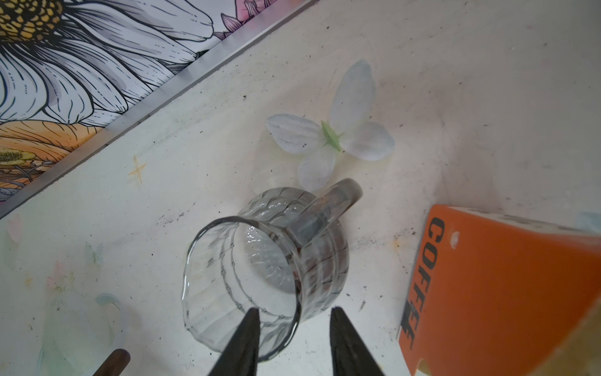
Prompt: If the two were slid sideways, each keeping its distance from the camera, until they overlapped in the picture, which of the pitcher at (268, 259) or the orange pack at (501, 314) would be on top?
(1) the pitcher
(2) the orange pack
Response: 2

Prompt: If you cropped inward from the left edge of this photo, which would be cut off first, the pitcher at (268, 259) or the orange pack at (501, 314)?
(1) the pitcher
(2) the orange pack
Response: 1

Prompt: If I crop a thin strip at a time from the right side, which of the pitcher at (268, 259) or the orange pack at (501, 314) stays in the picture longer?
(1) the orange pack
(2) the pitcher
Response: 2

